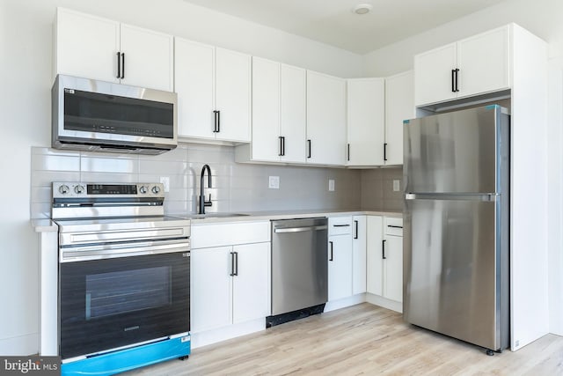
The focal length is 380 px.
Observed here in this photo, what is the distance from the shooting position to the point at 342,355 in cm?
255

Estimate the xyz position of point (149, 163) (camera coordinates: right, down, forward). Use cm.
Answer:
(-102, -19, 294)

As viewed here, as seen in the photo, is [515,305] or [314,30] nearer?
[515,305]

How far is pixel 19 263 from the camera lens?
8.23 feet

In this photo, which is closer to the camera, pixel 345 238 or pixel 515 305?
pixel 515 305

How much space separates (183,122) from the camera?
9.16 ft

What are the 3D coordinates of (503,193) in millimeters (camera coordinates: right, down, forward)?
(1504, 36, 2555)

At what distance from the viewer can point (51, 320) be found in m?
2.05

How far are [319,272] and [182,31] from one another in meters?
2.34

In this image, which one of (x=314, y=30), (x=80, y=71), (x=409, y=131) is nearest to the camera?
(x=80, y=71)

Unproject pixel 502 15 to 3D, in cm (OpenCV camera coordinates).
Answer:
(185, -145, 316)

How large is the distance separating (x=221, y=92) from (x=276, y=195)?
118 centimetres

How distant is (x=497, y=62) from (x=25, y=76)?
3.23m

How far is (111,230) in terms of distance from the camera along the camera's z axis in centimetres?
216

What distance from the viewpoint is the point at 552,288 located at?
2877 millimetres

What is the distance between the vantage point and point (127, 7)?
288 centimetres

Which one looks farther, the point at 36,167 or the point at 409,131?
the point at 409,131

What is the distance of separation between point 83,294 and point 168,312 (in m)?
0.52

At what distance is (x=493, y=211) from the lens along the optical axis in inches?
98.7

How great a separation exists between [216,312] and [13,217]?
1483 mm

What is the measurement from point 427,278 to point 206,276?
1.65 meters

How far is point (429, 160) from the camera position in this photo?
9.35 feet

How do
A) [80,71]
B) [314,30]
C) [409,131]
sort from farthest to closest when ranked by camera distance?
1. [314,30]
2. [409,131]
3. [80,71]
